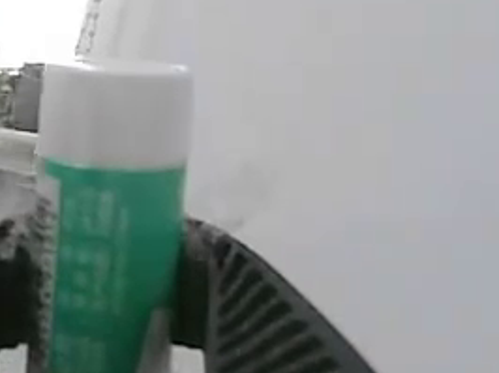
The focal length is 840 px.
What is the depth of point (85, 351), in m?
0.12
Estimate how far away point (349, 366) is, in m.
0.09
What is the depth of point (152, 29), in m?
0.59
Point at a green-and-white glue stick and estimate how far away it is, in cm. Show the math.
Pixel: (111, 147)
Edge pixels: (43, 286), (171, 292)
Size in pixels = √((171 - 43)² + (292 - 286)²) = 128 px
Real size ≈ 1.8 cm
Depth = focal length × real size / size in pixels = 840 × 1.8 / 128 = 11.8 cm
